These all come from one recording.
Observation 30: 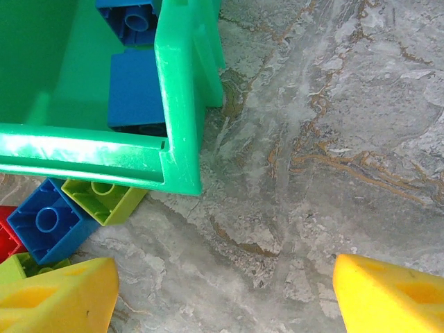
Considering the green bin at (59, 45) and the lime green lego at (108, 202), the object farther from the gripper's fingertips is the green bin.
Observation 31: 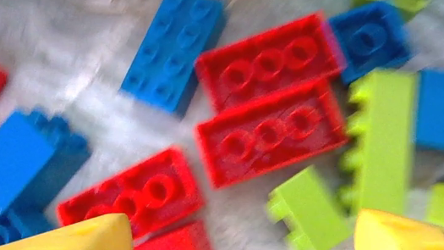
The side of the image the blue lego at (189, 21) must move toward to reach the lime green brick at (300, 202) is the right.
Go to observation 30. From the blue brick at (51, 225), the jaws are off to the right as seen in the photo.
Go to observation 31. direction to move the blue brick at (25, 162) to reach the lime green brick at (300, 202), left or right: right
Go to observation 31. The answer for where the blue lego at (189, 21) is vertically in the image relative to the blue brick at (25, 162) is up.
